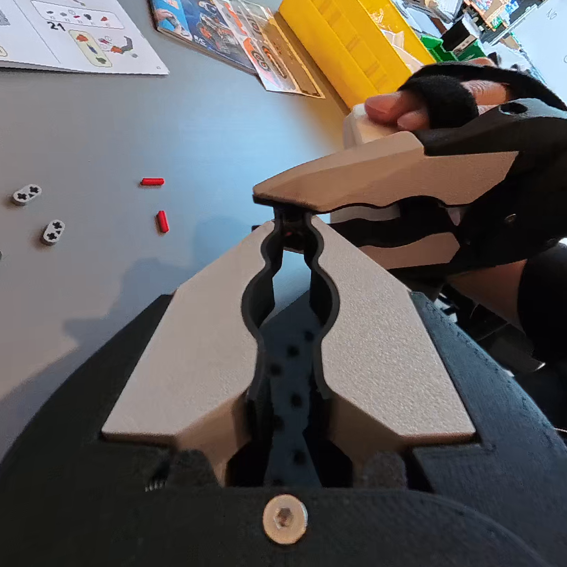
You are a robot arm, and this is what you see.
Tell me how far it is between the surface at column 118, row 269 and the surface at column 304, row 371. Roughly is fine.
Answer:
5 in
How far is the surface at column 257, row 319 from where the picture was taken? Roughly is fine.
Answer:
4 in
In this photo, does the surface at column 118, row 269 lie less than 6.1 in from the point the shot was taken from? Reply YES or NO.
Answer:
NO
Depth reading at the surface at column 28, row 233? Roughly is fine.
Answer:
8 in
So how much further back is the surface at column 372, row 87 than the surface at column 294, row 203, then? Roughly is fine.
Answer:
15 in
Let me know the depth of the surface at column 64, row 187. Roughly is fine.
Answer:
9 in
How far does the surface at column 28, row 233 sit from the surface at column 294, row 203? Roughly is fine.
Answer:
6 in
